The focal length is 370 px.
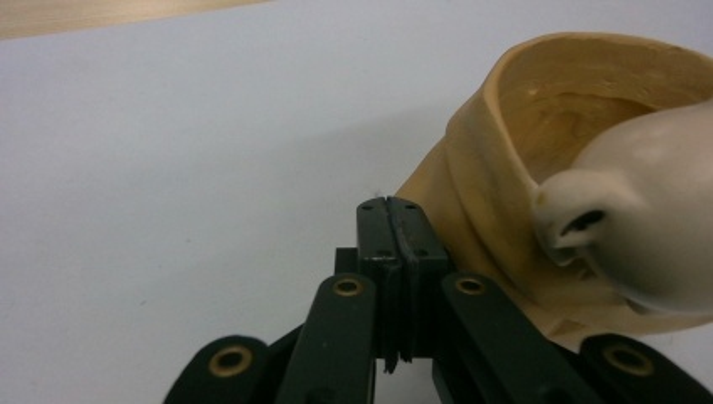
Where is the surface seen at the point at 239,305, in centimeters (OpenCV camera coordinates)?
(-4.0, 3.6, 12.6)

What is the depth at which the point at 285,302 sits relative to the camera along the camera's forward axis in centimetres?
12.8

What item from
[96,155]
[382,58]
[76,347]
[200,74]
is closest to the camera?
[76,347]

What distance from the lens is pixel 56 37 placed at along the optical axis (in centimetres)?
18.2

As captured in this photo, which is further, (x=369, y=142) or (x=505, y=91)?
(x=369, y=142)

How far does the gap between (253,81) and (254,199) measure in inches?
2.71

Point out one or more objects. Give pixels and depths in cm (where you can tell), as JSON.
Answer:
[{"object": "cup", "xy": [471, 202], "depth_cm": 7.0}, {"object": "bear", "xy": [648, 202]}]

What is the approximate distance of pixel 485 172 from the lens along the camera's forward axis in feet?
0.218

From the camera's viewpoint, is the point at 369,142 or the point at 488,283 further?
the point at 369,142

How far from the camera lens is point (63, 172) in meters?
0.144

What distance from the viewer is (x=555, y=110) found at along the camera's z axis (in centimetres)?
9.0

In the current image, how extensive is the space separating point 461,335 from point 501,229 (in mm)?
20

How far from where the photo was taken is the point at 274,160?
158 mm

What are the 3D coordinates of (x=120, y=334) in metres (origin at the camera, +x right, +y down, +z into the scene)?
(-0.076, 0.042, 0.117)

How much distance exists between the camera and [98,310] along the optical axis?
11.9 centimetres

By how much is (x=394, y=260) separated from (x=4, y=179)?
0.517 feet

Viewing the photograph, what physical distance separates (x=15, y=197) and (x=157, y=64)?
0.085 meters

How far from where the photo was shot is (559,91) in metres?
0.087
